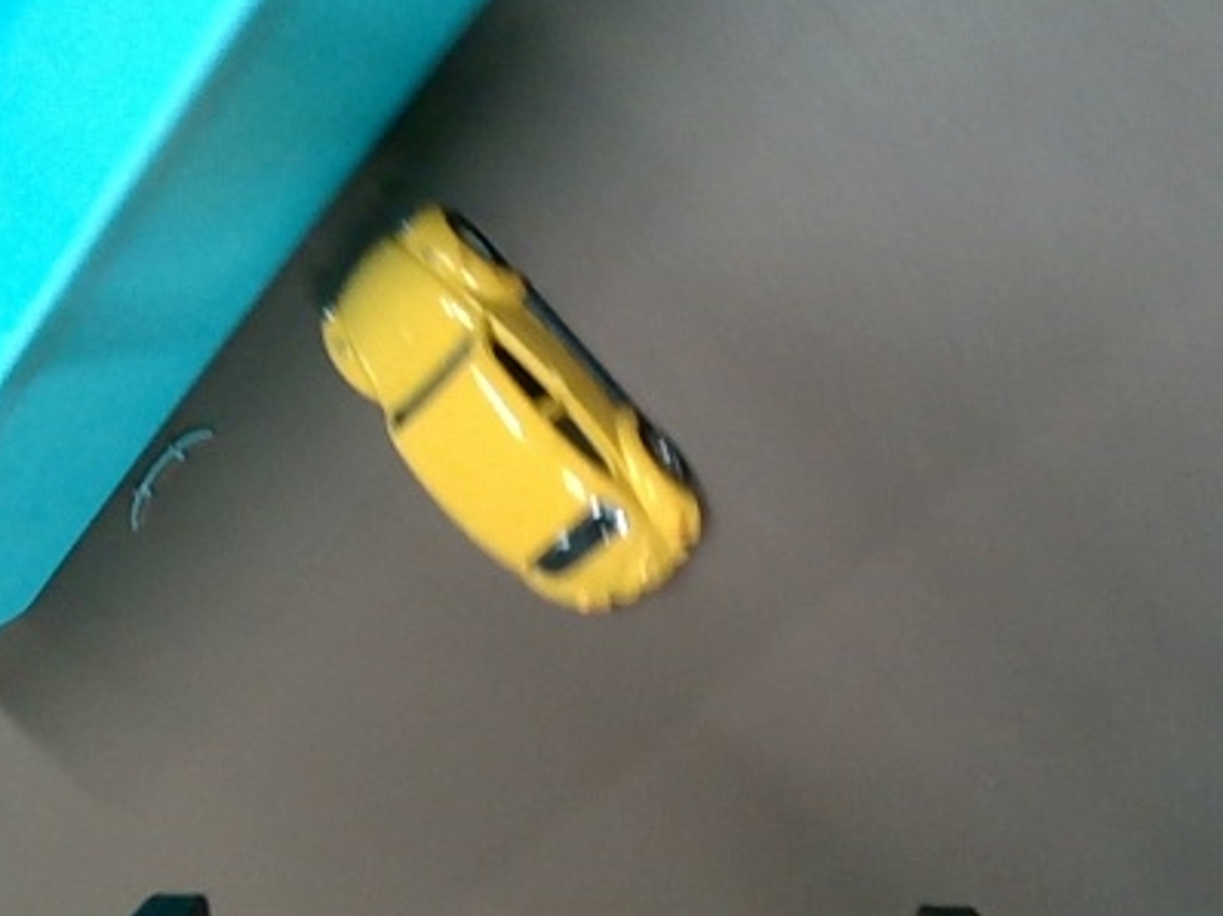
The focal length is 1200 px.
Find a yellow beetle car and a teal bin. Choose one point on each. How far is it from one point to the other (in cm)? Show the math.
Yellow beetle car: pixel (511, 422), depth ≈ 27.6 cm
Teal bin: pixel (26, 59), depth ≈ 31.7 cm
Offset across the image ≈ 16.9 cm
Depth offset = 31.7 - 27.6 = 4.1 cm
Total distance = √(offset across the image² + depth offset²) = √(16.9² + 4.1²) = 17.4 cm
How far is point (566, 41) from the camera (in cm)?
28.1
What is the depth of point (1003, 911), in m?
0.32
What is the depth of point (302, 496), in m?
0.34
